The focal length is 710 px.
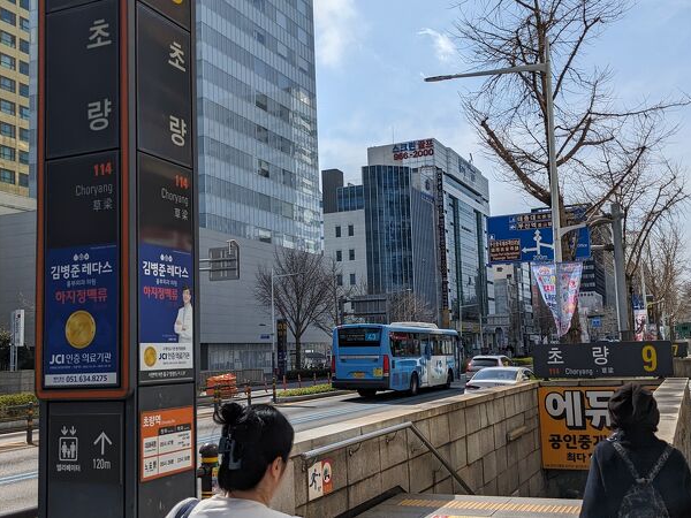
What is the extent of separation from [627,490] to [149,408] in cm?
306

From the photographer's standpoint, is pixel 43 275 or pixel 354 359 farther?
pixel 354 359

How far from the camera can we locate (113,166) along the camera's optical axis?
16.1 feet

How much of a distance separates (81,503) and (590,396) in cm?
1391

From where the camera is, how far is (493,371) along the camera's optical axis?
23827mm

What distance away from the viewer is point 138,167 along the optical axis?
4944mm

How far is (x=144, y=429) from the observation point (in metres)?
4.83

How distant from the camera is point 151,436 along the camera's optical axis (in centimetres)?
489

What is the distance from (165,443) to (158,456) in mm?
107

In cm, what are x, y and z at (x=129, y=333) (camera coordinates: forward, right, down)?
(475, -144, 50)

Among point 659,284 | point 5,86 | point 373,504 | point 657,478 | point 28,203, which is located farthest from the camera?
point 5,86

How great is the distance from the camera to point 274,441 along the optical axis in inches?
89.1

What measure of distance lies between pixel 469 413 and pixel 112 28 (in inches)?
353

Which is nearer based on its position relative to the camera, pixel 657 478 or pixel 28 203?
pixel 657 478

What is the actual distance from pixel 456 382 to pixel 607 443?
39.1 metres

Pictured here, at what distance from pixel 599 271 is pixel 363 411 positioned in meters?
40.1

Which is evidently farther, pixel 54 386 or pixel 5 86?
pixel 5 86

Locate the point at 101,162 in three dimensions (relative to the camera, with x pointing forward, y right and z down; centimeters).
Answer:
(495, -169, -67)

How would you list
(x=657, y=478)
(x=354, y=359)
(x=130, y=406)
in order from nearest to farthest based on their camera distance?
(x=657, y=478) → (x=130, y=406) → (x=354, y=359)

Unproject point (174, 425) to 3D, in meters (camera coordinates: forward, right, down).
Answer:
(5.11, -1.23, 1.20)

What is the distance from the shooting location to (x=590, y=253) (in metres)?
20.1

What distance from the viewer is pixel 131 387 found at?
4749mm

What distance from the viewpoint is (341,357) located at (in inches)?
1134
